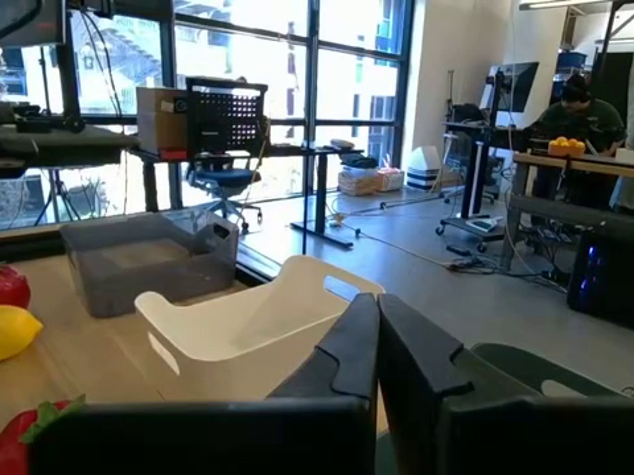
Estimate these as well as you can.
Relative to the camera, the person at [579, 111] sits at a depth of 2.6 m.
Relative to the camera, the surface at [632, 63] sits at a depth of 2.8 m.
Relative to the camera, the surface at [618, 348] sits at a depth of 2.1 m.
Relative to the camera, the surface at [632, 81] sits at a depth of 2.9 m.
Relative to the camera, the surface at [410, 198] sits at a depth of 5.2 m.
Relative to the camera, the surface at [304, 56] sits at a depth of 4.1 m.
